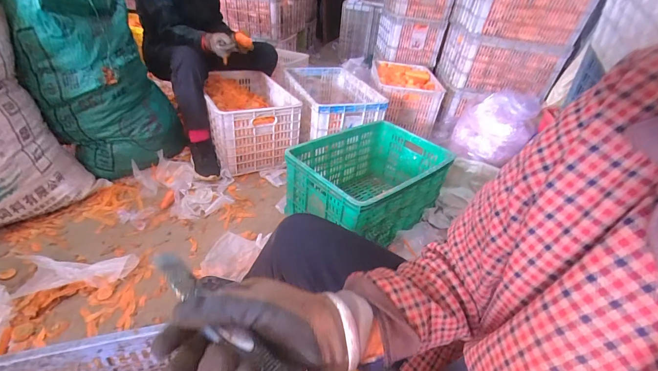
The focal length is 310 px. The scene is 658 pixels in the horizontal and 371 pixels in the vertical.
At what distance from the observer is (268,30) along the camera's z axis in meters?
2.169

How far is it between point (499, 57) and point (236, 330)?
1.717 metres

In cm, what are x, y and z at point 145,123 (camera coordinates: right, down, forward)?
(-67.9, -22.9, 113.4)

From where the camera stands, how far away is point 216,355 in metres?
0.222

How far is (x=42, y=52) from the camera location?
877 mm

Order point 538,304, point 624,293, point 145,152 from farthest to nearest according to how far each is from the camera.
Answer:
point 145,152 > point 538,304 > point 624,293

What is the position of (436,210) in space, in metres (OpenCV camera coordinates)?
(0.398, 0.093, 1.133)

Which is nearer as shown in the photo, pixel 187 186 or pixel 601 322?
pixel 601 322

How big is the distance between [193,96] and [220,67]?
33.6cm

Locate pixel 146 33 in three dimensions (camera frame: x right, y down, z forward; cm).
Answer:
(-81.4, -67.9, 136.7)

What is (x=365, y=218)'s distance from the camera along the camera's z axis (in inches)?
32.16

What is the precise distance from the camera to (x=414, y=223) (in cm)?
108.4

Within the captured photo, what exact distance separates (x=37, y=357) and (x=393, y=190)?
74.2 cm

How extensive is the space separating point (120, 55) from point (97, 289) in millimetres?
730

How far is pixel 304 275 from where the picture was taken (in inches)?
17.39

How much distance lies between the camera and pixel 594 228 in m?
0.187

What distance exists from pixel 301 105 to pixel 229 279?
71.6 centimetres

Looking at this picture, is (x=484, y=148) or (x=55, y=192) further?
(x=484, y=148)

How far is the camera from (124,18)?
1.061 meters

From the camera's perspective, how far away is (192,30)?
1.280m

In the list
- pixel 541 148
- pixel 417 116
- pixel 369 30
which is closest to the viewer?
pixel 541 148

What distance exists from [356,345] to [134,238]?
92.7 cm

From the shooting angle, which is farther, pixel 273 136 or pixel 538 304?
pixel 273 136
